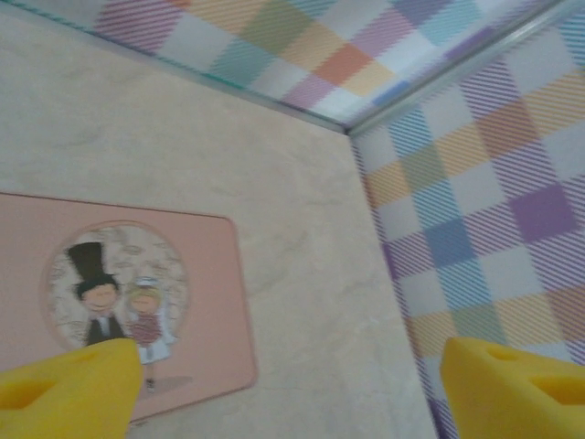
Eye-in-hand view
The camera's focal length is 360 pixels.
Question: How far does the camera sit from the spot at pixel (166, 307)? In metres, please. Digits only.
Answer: 0.314

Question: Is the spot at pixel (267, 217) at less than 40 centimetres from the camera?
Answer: no

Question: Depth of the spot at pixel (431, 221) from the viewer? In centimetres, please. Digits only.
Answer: 77.8

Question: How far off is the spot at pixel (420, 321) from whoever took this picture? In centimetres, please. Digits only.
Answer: 78.6

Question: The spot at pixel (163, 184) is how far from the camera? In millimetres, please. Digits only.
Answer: 456

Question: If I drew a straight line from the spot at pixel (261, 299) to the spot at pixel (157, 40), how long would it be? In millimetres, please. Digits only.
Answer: 399

